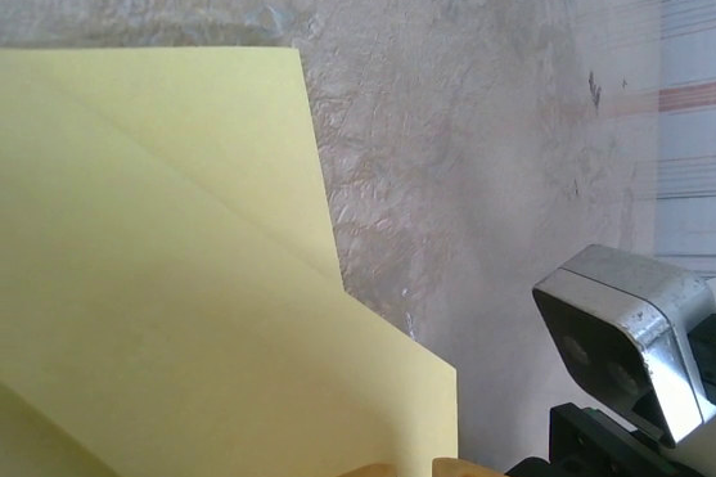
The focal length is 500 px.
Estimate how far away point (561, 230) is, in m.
0.259
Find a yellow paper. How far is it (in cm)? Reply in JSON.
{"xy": [201, 358], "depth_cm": 7.7}
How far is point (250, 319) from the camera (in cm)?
8.4
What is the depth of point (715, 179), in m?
0.593
